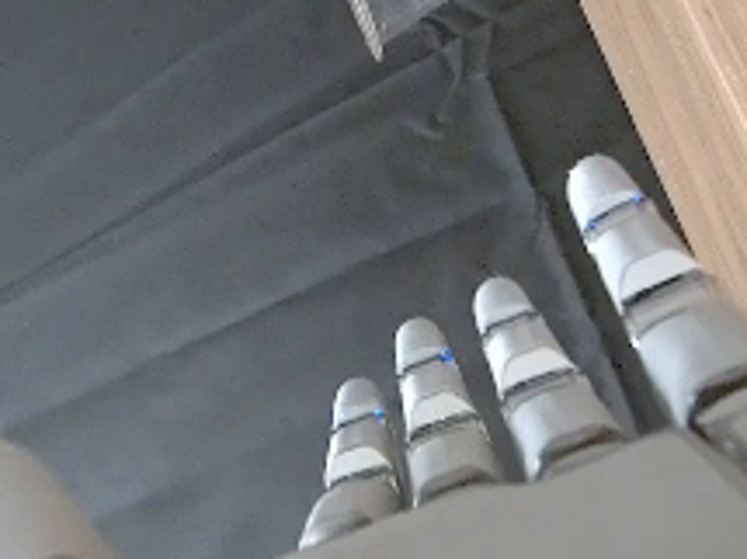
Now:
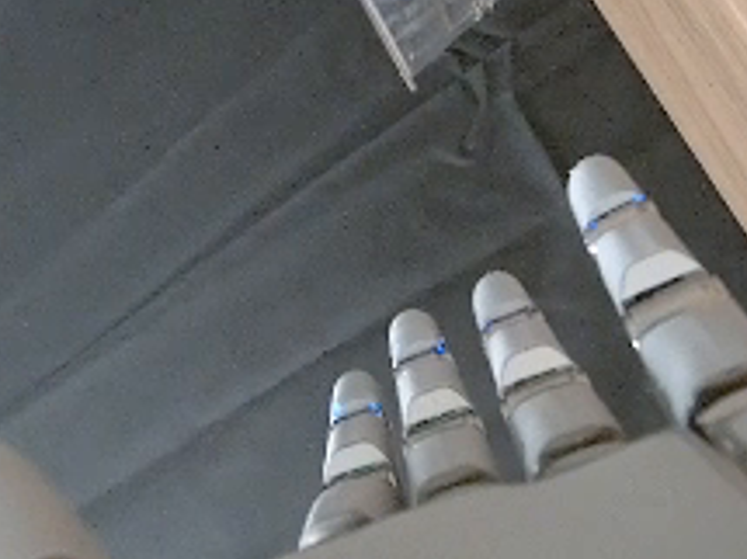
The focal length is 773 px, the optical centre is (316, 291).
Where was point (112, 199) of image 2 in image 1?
[85, 122]
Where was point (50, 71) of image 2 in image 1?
out of view
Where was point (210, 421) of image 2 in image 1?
[159, 353]
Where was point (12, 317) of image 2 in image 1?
out of view
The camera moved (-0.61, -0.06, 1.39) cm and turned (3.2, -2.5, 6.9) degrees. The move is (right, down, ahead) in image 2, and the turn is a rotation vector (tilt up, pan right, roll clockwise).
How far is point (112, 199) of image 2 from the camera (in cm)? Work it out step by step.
Match in image 1: (85, 122)
Lens distortion: small, but non-square pixels can throw off triangulation
Depth ≈ 61.7 cm
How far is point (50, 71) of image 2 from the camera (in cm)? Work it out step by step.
Match in image 1: out of view, so can't triangulate
Depth ≈ 66.6 cm
